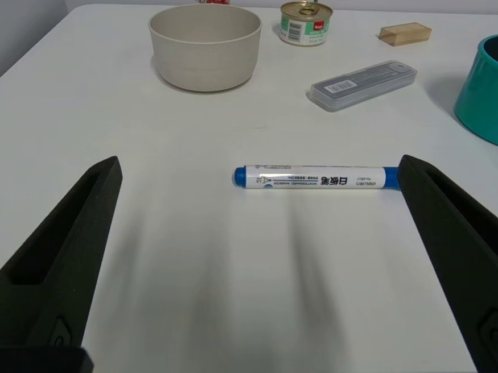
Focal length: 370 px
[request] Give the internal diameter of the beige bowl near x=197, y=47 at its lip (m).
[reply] 0.11
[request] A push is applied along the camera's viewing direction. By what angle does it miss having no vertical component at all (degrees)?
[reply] 42
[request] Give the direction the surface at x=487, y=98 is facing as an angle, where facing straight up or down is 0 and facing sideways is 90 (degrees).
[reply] 85
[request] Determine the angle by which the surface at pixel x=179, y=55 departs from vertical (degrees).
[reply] 9
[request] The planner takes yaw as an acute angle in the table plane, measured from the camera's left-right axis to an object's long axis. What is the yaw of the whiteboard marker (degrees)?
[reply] 2
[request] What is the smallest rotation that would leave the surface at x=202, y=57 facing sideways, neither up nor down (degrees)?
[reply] 12
